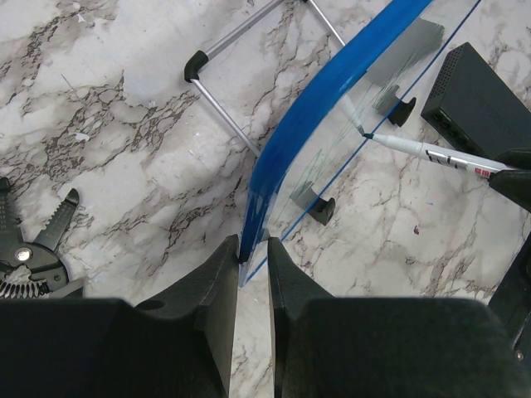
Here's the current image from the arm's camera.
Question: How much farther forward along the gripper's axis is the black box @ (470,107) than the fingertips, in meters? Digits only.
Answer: 0.225

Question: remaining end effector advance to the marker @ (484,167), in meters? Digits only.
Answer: 0.053

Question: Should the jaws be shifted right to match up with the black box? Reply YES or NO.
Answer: YES.

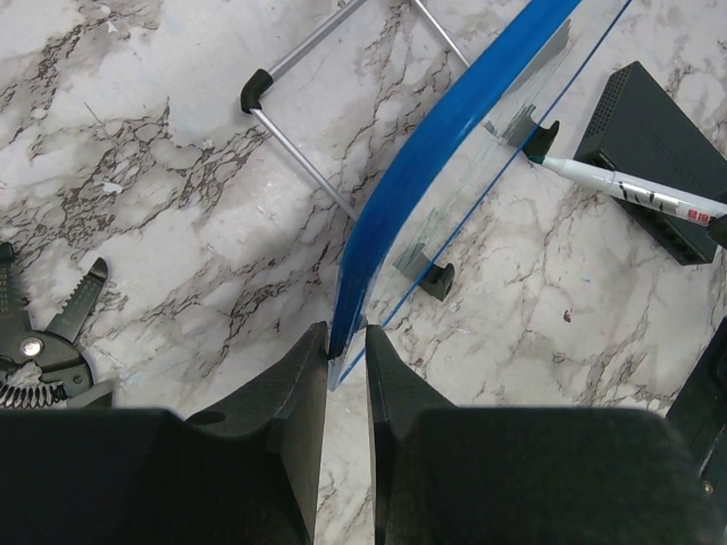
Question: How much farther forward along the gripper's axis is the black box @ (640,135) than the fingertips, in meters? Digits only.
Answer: 0.235

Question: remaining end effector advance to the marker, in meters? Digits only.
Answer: 0.055

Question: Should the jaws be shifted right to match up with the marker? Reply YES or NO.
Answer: YES.

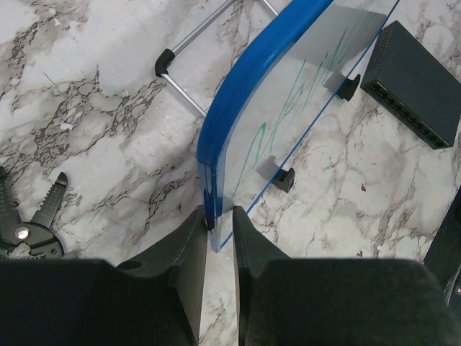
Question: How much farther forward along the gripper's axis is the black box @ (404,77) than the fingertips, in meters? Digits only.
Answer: 0.239

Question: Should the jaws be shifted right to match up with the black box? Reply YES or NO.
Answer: YES.

